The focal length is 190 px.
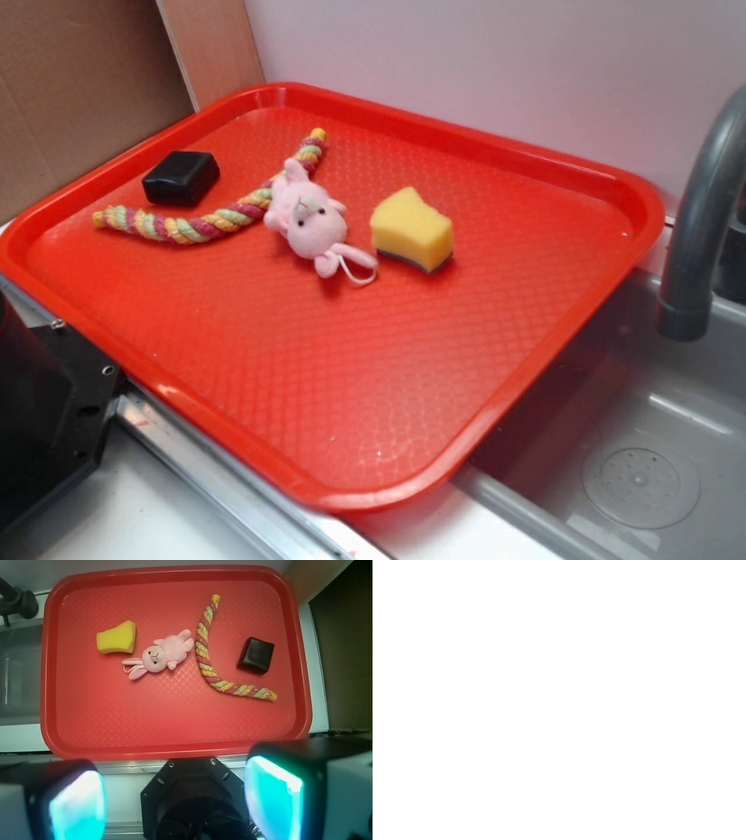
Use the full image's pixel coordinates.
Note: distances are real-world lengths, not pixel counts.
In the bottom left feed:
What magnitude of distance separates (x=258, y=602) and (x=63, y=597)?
34.4 cm

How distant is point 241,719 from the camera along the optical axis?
30.9 cm

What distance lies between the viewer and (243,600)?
0.329m

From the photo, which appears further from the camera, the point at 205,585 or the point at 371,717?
the point at 205,585

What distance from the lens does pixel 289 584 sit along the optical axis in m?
0.316

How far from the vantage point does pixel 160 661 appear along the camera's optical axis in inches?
11.80

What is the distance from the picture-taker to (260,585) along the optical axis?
331 millimetres

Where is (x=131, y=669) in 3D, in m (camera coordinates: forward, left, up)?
(0.309, 0.074, 0.055)

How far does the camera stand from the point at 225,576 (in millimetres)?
327

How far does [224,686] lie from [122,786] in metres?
0.233

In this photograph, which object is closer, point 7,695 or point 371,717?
point 371,717

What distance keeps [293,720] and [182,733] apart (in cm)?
18.4

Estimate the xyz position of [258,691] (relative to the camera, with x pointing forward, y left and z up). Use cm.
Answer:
(30.6, -13.1, 1.9)

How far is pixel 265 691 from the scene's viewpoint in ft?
1.000

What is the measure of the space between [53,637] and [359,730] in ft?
1.637

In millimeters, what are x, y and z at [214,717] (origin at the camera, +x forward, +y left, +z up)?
(309, -60, -23)

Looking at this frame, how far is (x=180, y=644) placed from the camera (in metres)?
0.303

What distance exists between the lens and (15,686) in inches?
12.67

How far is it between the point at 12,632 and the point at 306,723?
53.8 cm

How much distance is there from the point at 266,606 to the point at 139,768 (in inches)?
13.92
